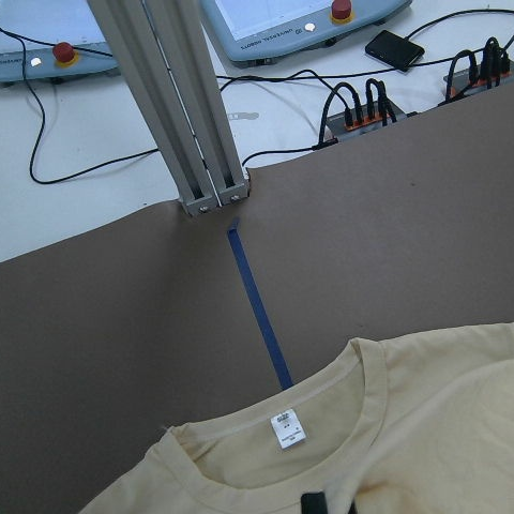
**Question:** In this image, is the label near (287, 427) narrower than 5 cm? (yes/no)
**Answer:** Yes

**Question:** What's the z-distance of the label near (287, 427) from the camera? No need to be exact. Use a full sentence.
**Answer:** Judging by eye, the label near (287, 427) is 39 cm from the camera.

